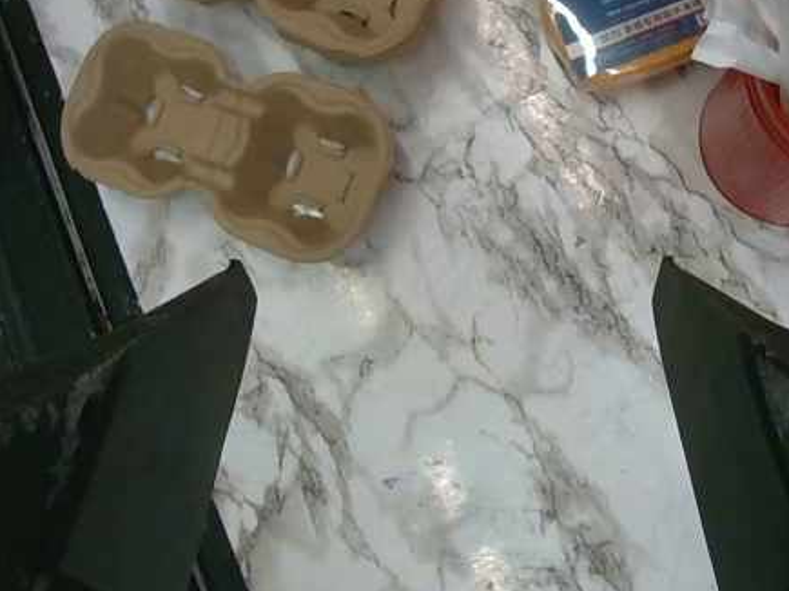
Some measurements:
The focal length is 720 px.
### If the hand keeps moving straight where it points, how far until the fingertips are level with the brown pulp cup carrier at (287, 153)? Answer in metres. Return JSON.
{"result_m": 0.237}

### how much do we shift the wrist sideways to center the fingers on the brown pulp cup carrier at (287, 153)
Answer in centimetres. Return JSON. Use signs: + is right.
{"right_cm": -11.7}

